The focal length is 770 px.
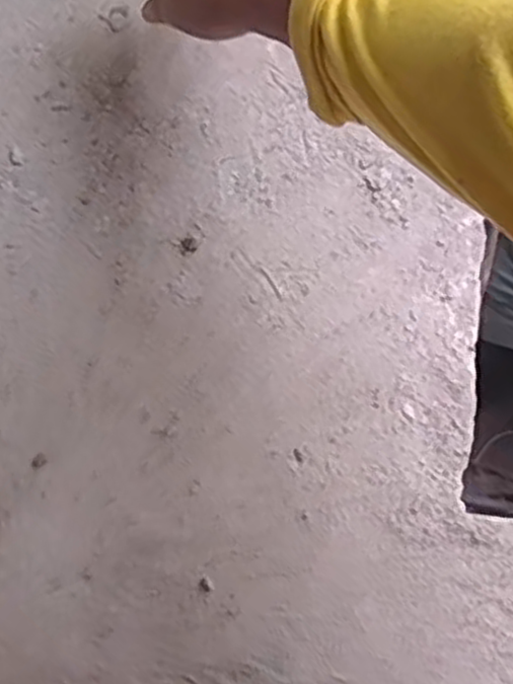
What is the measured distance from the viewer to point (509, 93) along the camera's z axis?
0.971 feet

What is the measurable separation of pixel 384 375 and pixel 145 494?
193 mm

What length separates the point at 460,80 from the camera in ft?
1.050

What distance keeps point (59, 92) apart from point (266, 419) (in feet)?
1.001

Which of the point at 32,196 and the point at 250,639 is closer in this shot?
the point at 250,639

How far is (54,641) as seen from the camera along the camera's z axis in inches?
20.57

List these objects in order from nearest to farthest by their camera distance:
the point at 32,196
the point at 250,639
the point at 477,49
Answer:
the point at 477,49, the point at 250,639, the point at 32,196

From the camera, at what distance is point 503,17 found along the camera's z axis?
12.00 inches

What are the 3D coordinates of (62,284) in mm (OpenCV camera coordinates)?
(-145, -44, 567)

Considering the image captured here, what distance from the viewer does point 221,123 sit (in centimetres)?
61.4

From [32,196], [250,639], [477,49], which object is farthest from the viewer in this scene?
[32,196]

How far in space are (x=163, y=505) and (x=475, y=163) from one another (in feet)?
1.061

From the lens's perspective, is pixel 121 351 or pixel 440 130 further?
pixel 121 351

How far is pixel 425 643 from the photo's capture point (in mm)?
534

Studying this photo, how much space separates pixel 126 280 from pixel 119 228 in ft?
0.141

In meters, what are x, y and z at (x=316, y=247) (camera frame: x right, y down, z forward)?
(0.045, -0.073, 0.595)

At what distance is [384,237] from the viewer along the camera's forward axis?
1.976ft

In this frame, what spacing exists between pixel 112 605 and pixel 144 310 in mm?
206

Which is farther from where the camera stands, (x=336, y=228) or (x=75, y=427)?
(x=336, y=228)

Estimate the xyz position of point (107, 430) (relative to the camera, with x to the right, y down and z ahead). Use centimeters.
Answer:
(-10.6, 6.2, 54.6)

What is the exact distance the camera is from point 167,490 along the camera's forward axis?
21.21 inches

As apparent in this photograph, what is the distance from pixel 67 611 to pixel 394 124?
15.06 inches

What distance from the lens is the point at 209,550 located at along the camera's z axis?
532mm
